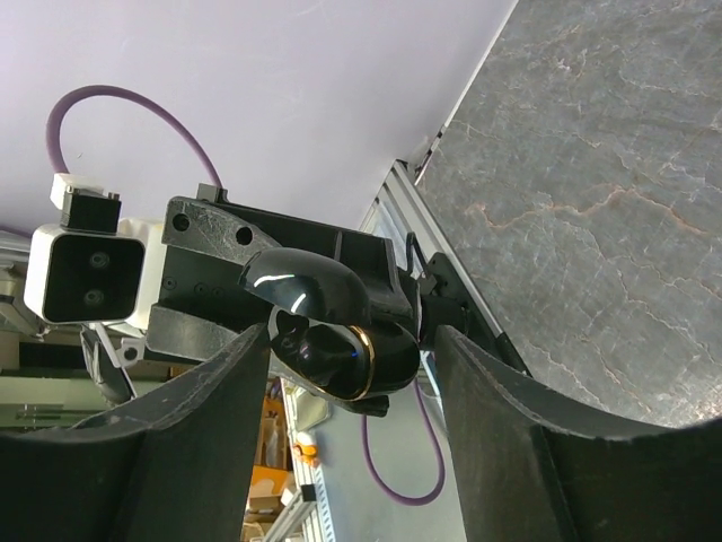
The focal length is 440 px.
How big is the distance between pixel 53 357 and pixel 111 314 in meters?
4.21

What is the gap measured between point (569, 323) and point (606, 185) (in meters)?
0.12

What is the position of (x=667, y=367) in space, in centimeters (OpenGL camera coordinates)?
(22.1, -6.9, -31.3)

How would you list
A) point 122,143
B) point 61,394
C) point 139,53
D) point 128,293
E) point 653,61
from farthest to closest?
point 61,394 > point 122,143 > point 139,53 > point 653,61 > point 128,293

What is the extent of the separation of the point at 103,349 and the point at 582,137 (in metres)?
0.66

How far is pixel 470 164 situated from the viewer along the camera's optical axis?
54.4cm

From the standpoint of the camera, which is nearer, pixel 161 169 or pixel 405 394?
pixel 405 394

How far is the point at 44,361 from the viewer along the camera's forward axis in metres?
3.58

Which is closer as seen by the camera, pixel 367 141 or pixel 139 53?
pixel 139 53

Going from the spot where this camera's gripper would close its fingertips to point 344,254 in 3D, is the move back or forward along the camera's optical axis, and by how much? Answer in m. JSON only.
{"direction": "forward", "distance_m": 0.060}

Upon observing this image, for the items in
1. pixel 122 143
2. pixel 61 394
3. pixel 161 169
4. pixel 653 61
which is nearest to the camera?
pixel 653 61

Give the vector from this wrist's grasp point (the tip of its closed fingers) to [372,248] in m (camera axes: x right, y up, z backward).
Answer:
(0.008, 0.031, -0.059)

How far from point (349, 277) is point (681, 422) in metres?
0.31

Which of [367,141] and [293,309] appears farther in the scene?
[367,141]

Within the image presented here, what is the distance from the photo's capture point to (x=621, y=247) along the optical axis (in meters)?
0.36

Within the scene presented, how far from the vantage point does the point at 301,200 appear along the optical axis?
721 mm

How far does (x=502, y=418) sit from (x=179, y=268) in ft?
0.56

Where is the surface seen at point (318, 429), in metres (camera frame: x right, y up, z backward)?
(-0.074, -0.289, -0.807)

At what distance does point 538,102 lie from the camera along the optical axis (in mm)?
460

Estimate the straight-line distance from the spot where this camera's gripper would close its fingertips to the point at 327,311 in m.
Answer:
0.04

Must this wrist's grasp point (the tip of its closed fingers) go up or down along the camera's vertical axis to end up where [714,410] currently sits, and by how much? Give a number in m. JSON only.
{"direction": "down", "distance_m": 0.070}

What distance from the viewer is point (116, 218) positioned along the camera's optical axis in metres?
0.22

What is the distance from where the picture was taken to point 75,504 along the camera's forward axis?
0.05 metres

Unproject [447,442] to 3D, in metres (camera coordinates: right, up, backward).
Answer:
(0.100, -0.192, -0.496)

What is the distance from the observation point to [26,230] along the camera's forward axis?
639 mm

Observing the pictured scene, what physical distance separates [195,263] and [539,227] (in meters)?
0.34

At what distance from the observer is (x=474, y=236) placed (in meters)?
0.52
